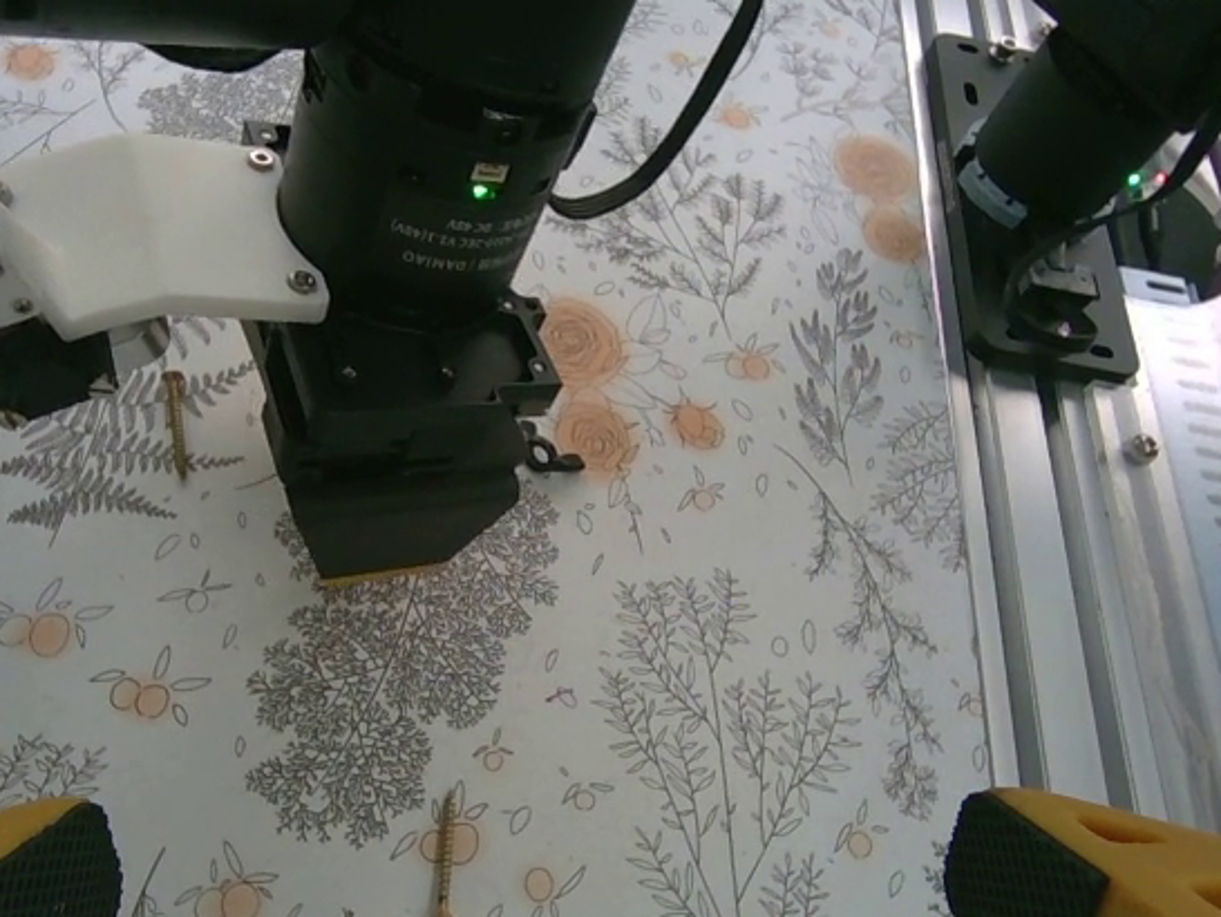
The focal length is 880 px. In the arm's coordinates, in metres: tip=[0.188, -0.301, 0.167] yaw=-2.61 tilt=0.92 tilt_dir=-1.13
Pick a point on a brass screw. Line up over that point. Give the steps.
Brass screw: at (446, 859)
Going straight down, the gripper lands at: (463, 912)
Error right in the picture ≈ -0.005 m
Error up in the picture ≈ 0.012 m
Picture right, in the arm's axes = (cos(yaw), sin(yaw)) = (cos(-2.61), sin(-2.61)) = (-0.862, -0.507)
Picture up, in the arm's axes = (-sin(yaw), cos(yaw)) = (0.507, -0.862)
Move = error right × picture right + error up × picture up = -0.005 × (-0.862, -0.507) + 0.012 × (0.507, -0.862) = (0.010, -0.008) m
New position = tip + move = (0.188, -0.301) + (0.010, -0.008) = (0.198, -0.309) m
Distance to move = √(0.010² + (-0.008)²) = 0.013 m
Lined up already (within 0.02 m)? 0.013 < 0.02, so yes
